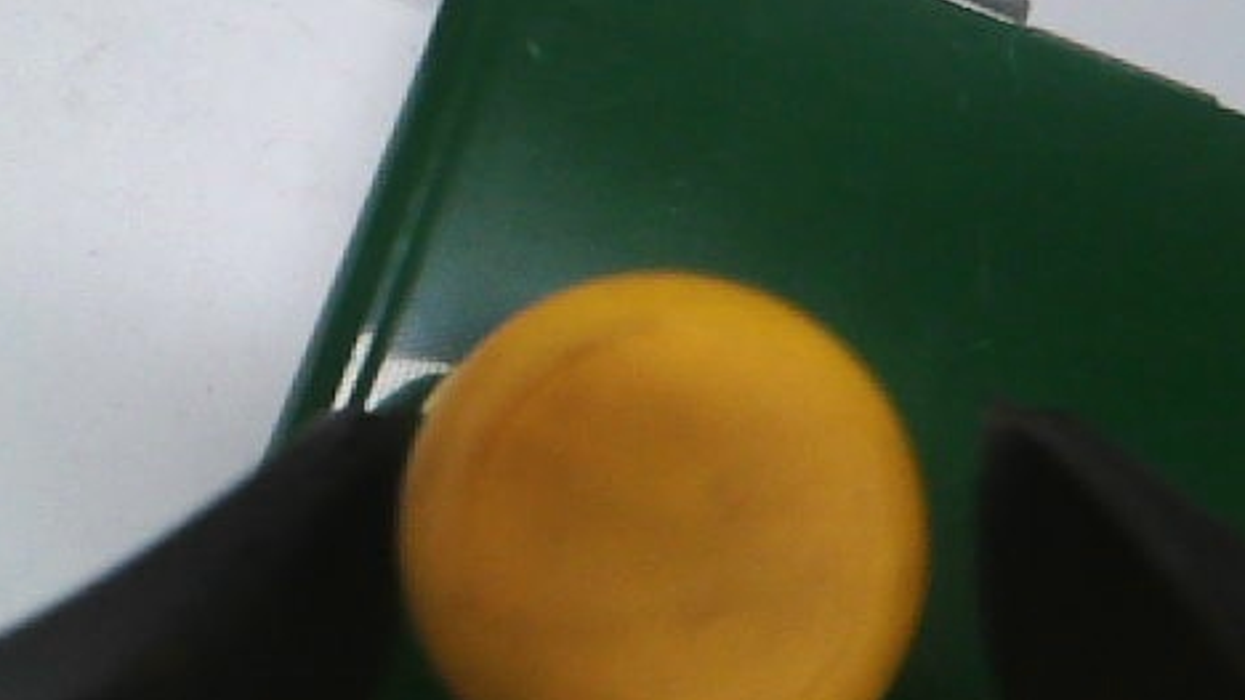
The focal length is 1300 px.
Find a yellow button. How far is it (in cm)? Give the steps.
Location: (663, 509)
Edge pixels: (403, 540), (927, 540)
Apparent size = 927 − 403 = 524 px
Physical size ≈ 4.0 cm
Distance from the camera = focal length × physical size / apparent size = 1300 × 4.0 / 524 = 9.9 cm
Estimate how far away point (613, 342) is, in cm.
9.9
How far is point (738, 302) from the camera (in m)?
0.104
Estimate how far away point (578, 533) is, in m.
0.095
